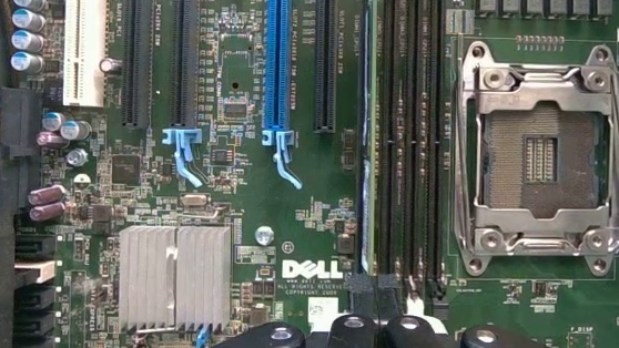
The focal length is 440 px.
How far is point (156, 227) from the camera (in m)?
0.189
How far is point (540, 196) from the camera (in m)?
0.193
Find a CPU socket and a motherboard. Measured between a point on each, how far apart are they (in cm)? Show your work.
CPU socket: at (540, 160), depth ~ 19.4 cm
Motherboard: at (311, 71), depth ~ 19.4 cm
Gap in the image plane ~ 10.9 cm
Depth gap = 19.4 - 19.4 = 0.0 cm
Straight-line distance = sqrt(gap in the image plane**2 + depth gap**2) = sqrt(10.9**2 + 0.0**2) = 10.9 cm
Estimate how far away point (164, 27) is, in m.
0.194
